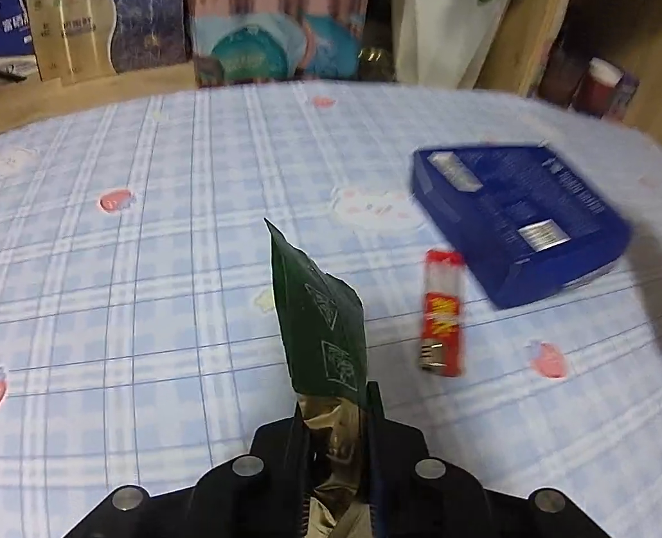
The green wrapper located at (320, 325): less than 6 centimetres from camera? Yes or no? no
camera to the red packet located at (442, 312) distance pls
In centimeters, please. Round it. around 21 centimetres
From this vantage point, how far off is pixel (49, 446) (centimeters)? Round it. around 14 centimetres
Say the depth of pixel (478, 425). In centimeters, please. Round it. around 18 centimetres
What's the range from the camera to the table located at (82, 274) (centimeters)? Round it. around 21 centimetres
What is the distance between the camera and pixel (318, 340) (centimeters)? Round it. around 10 centimetres
